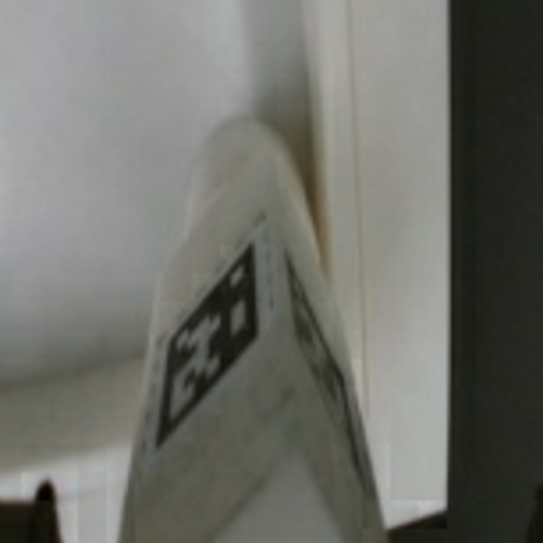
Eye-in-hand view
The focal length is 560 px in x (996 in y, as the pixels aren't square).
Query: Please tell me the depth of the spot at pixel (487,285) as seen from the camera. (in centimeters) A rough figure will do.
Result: 17 centimeters
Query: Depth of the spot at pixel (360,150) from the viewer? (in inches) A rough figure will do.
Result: 5 inches
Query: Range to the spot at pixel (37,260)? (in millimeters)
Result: 153 millimeters
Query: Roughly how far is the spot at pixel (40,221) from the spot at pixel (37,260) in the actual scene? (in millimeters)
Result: 7 millimeters
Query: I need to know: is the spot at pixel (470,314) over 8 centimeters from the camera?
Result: yes
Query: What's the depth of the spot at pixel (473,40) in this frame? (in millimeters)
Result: 150 millimeters
